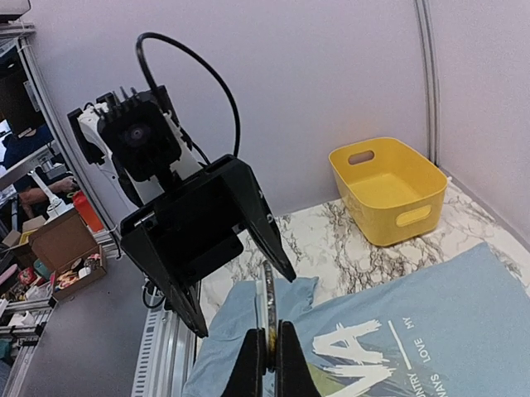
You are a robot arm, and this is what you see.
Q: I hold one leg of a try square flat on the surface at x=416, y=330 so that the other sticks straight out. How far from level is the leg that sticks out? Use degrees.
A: 90
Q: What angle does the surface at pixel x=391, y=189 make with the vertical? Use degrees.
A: 88
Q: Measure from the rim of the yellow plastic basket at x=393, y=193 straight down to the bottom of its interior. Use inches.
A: 4.3
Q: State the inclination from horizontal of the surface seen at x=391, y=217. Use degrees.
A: 80
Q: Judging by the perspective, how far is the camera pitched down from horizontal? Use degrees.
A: 31
